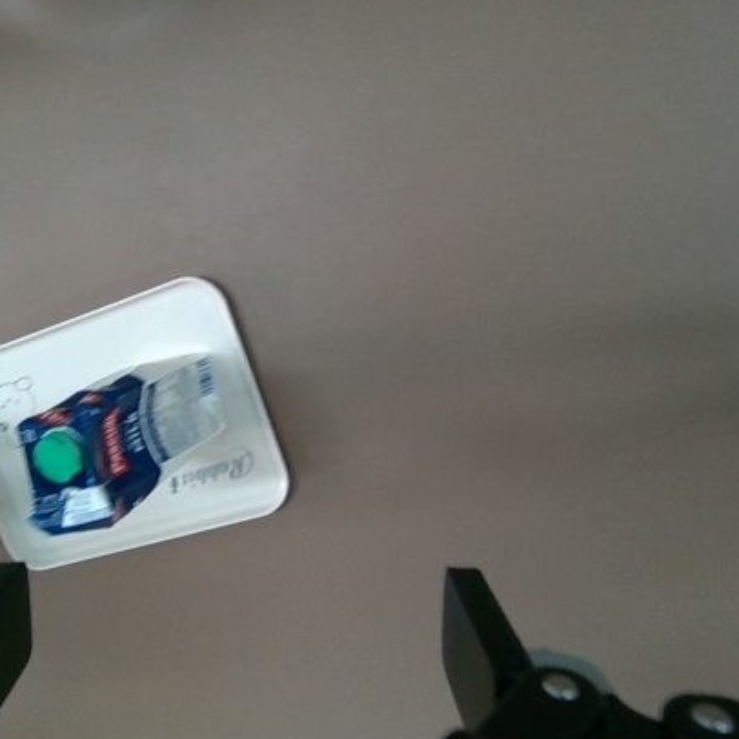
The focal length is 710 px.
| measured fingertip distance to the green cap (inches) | 12.1 |
